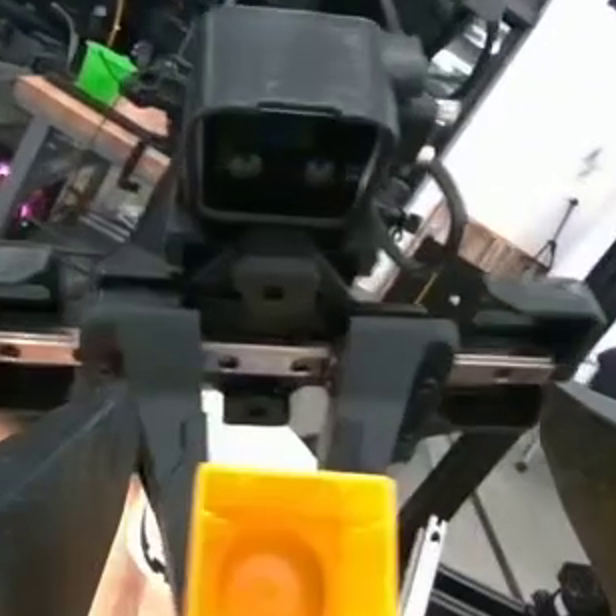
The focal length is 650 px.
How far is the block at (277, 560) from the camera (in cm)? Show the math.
True size ≈ 3.2 cm
Edges: (189, 560), (397, 560)
Size in the image = 397 - 189 = 208 px
Depth = focal length * true size / size in the image = 650 * 3.2 / 208 = 10.0 cm
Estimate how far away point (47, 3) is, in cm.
410.5
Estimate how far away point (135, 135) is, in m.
1.761
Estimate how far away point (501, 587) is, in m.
2.693
